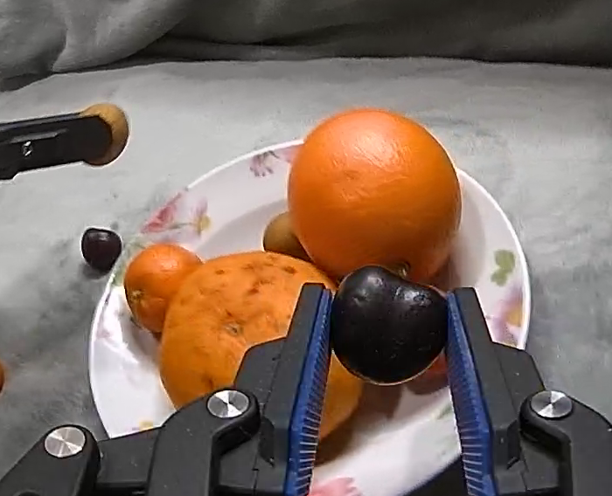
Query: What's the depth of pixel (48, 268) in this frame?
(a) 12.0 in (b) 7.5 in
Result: a
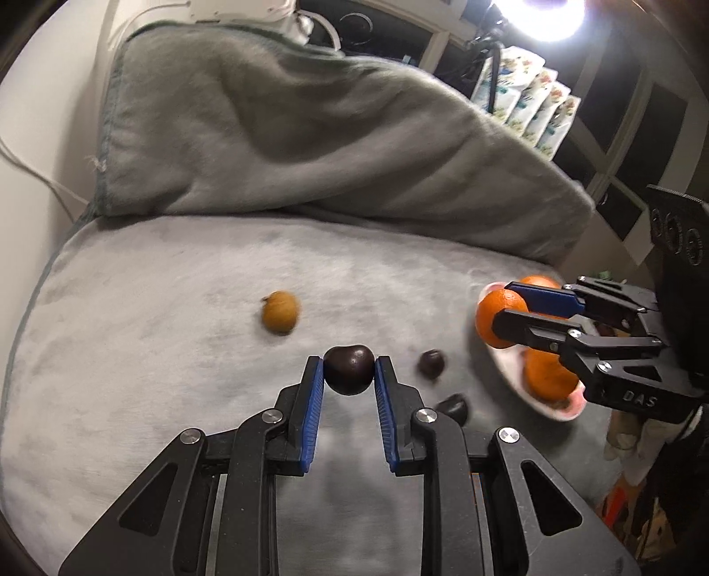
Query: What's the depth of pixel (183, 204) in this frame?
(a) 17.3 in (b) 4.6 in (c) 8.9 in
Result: c
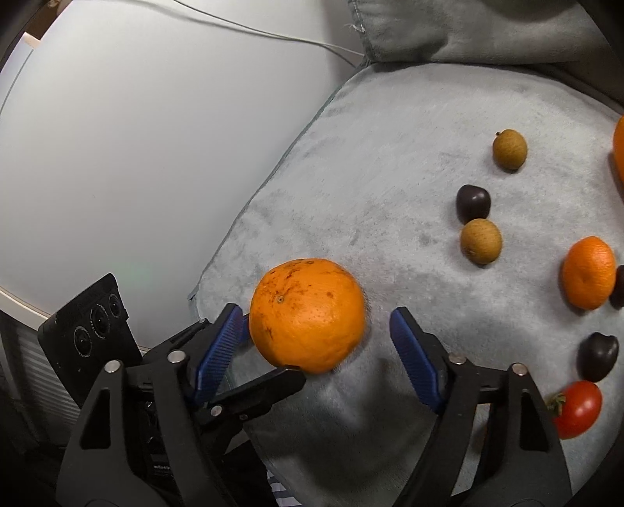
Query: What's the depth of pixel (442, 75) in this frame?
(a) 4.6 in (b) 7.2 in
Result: b
